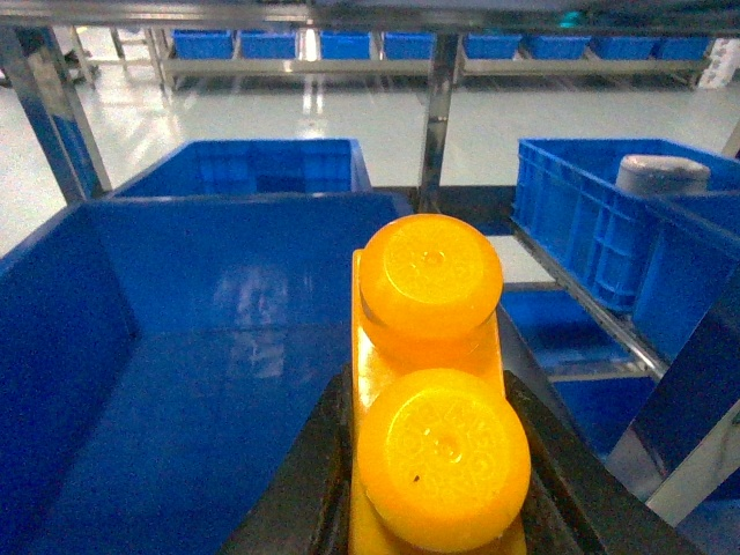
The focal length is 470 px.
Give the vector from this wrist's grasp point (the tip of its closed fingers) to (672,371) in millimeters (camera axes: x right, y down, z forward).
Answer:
(142, 20, 139)

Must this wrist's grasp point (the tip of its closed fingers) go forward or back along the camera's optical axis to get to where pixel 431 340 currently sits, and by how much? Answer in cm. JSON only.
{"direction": "back", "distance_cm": 2.5}

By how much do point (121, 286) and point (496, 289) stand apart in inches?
21.61

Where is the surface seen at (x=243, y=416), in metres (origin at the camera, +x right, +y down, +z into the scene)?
(-0.133, 0.125, 0.455)

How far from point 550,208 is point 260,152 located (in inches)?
21.88

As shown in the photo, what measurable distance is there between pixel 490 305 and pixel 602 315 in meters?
0.683

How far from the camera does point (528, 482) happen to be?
7.0 cm

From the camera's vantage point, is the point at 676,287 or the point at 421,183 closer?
the point at 676,287

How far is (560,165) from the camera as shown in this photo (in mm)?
769

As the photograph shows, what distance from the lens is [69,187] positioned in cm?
89.7

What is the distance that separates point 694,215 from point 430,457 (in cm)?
54.5

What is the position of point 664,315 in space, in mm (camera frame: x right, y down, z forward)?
(343, 31, 559)

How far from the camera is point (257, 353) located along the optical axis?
53.2 centimetres

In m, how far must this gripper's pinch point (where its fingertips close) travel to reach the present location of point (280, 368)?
0.432

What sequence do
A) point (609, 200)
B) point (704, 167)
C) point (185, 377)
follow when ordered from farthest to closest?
1. point (704, 167)
2. point (609, 200)
3. point (185, 377)

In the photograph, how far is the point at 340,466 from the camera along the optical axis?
0.074 metres

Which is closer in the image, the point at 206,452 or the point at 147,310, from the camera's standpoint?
the point at 206,452

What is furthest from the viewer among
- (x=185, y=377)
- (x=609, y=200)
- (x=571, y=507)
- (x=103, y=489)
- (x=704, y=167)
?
(x=704, y=167)

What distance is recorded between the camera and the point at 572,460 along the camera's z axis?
0.228 feet

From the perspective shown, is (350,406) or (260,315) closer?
(350,406)

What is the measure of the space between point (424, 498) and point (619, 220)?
2.117 feet

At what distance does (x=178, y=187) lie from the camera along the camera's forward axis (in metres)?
0.786

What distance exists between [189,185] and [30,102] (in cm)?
28.9

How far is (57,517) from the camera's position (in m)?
0.367

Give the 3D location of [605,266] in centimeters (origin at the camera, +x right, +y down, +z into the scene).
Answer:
(31.6, -3.2, 65.2)

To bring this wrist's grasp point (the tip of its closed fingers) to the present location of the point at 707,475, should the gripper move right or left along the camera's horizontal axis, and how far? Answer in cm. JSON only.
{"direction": "right", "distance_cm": 16.4}

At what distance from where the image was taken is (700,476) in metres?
0.244
